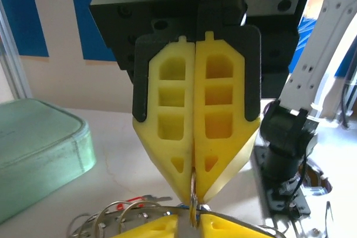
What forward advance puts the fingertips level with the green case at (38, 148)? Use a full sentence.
Along the gripper's pointing direction, the green case at (38, 148) lies ahead of the fingertips by 253 millimetres.
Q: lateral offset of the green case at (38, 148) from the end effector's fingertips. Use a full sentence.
Measured left/right from the fingertips, the green case at (38, 148) sits 237 millimetres to the left.
